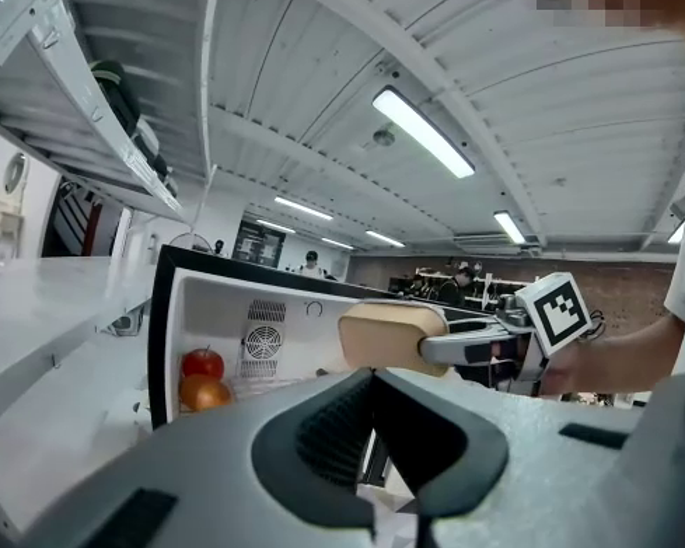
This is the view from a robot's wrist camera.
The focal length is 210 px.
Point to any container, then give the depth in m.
x=392, y=337, 0.25 m
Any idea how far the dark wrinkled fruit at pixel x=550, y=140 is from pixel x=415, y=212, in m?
not in frame
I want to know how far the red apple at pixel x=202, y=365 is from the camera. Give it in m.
0.35 m
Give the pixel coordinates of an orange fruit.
x=202, y=395
